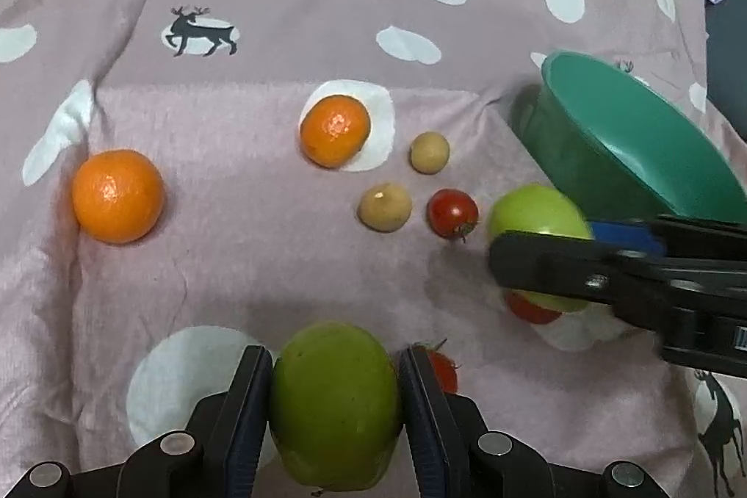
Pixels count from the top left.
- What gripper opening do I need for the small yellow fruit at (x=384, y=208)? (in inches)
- approx. 1 in
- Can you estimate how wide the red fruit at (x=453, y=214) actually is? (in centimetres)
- approx. 3 cm
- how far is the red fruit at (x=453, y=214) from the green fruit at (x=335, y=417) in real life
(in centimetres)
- approx. 17 cm
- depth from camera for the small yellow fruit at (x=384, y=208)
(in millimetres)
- approx. 237 mm
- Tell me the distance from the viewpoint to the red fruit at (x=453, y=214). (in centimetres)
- approx. 24 cm
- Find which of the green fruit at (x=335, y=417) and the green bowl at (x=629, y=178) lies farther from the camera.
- the green bowl
